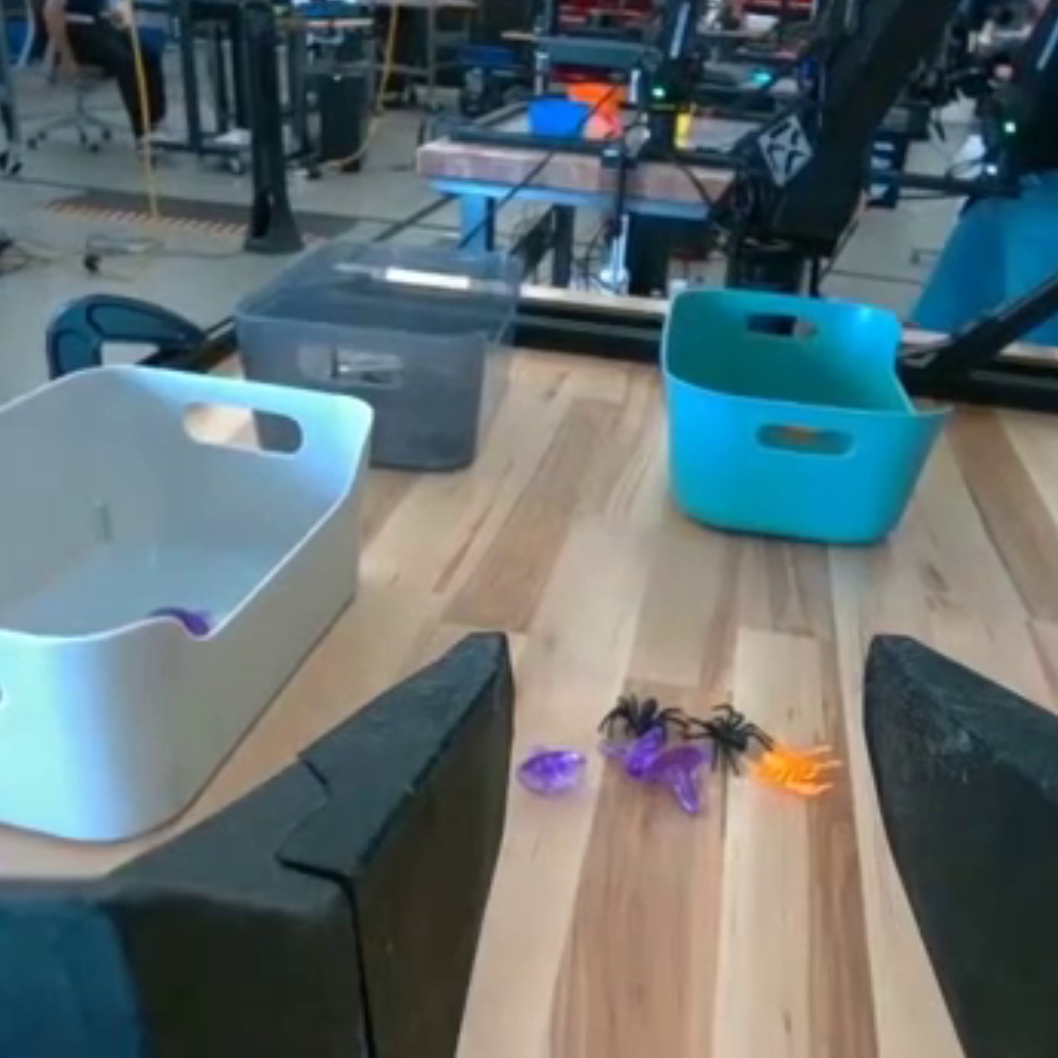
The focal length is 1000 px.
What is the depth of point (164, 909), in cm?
3.7
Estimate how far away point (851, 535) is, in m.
0.51
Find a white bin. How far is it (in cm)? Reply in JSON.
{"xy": [115, 703], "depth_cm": 27.7}
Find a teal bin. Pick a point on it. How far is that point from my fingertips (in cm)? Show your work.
Where the fingertips would meet: at (700, 689), depth ≈ 11.0 cm
Teal bin: at (801, 433), depth ≈ 50.2 cm
Ahead = object depth - fingertip depth = 50.2 - 11.0 = 39.2 cm
Right of the fingertips ≈ 8.7 cm
Down from the fingertips ≈ -6.0 cm
Total distance = √(ahead² + right² + down²) = √(39.2² + 8.7² + (-6.0)²) = 40.6 cm
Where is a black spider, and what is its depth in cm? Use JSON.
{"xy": [728, 731], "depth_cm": 37.2}
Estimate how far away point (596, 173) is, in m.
1.72
